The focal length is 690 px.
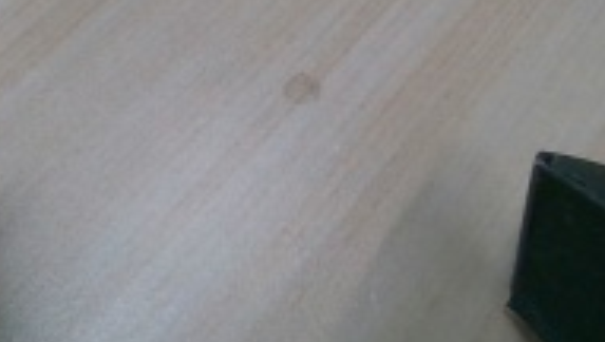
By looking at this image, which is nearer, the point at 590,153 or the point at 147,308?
the point at 147,308

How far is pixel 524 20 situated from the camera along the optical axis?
5.34 inches

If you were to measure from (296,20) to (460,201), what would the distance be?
0.043m

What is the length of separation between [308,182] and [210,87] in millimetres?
24

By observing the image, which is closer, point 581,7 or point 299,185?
point 299,185

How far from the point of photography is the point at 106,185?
106 millimetres

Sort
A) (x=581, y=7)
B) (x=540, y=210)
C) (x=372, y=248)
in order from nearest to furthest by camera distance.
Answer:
(x=540, y=210), (x=372, y=248), (x=581, y=7)

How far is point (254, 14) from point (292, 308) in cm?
5.4

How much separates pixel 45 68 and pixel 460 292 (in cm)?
7.6

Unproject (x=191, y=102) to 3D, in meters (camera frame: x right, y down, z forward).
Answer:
(-0.019, -0.012, 0.115)

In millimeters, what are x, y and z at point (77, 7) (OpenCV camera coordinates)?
(-41, -30, 120)

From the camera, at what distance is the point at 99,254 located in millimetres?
101

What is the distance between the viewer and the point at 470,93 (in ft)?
0.413

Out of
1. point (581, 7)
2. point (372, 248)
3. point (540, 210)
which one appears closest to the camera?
point (540, 210)

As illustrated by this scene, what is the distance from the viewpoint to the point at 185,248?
0.104 meters

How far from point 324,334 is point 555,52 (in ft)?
0.225

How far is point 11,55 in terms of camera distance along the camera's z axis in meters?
0.113

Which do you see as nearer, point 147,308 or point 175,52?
point 147,308

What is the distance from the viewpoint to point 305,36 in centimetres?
12.6

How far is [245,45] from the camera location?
123 mm

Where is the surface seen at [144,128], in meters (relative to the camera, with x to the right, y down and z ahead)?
(-0.026, -0.007, 0.112)

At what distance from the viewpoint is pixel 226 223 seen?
0.352 ft

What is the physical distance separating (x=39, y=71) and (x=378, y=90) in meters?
0.059
